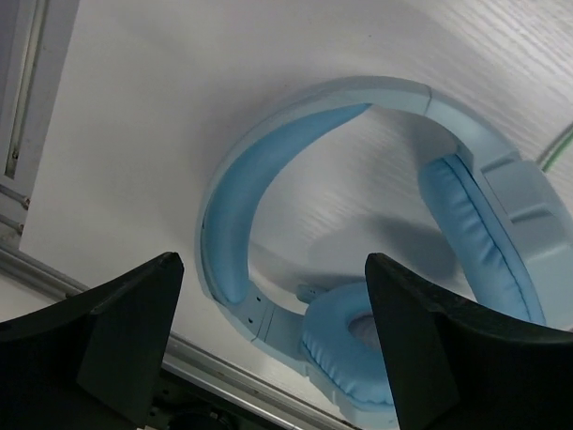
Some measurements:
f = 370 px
### Give the depth of the spot at pixel (98, 98) relative to the camera. No need to be exact.
238 millimetres

### please estimate depth for the spot at pixel (557, 424)
No need to be exact.
50 millimetres

### Looking at this photo, is the spot at pixel (531, 331) or the spot at pixel (362, 245) farther from where the picture was taken?
the spot at pixel (362, 245)

### what depth is the spot at pixel (33, 95) at
No need to be exact.
251 millimetres

### Work out whether the spot at pixel (279, 76) or the spot at pixel (276, 391) is the more distant one.
the spot at pixel (276, 391)

### Estimate the real-world distance between the spot at pixel (557, 424) and the spot at pixel (33, 95). No need to be exact.
312 millimetres

